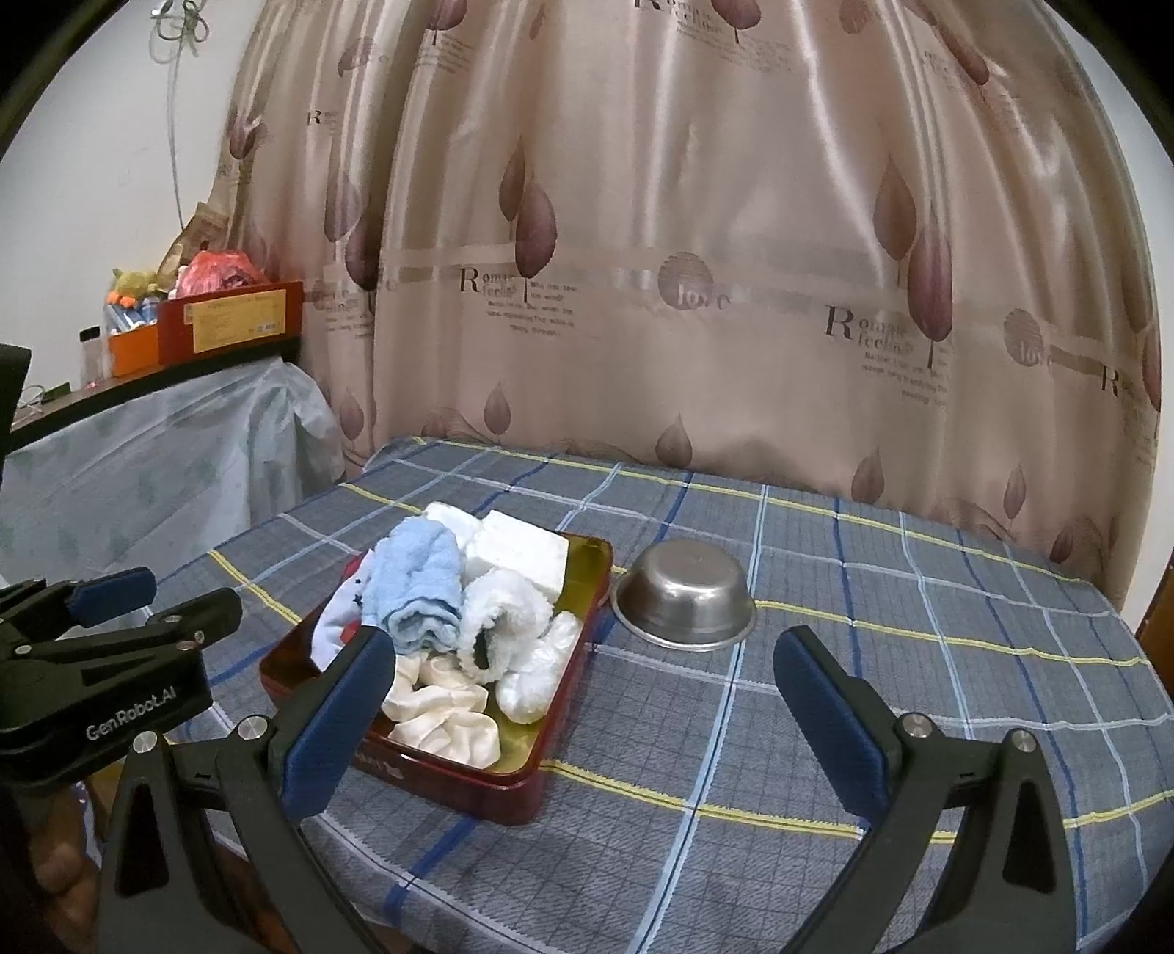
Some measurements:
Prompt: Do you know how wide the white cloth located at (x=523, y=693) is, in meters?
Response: 0.030

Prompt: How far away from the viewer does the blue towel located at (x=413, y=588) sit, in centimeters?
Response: 24.6

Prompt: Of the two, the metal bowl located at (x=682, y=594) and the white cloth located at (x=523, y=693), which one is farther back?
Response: metal bowl

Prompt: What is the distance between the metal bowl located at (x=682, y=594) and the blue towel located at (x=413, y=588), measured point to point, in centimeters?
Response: 19.6

